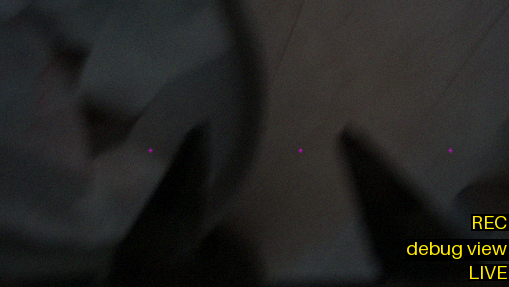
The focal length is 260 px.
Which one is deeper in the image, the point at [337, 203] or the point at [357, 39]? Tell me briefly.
That's the point at [337, 203].

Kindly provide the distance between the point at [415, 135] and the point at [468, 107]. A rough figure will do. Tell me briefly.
Estimated: 10 centimetres.

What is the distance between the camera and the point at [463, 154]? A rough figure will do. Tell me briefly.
It's 53 centimetres away.

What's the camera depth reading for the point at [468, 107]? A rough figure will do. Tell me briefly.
47 centimetres or so.

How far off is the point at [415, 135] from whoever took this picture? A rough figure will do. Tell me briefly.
I'd estimate 49 centimetres.

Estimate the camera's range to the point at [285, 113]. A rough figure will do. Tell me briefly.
It's about 45 centimetres away.

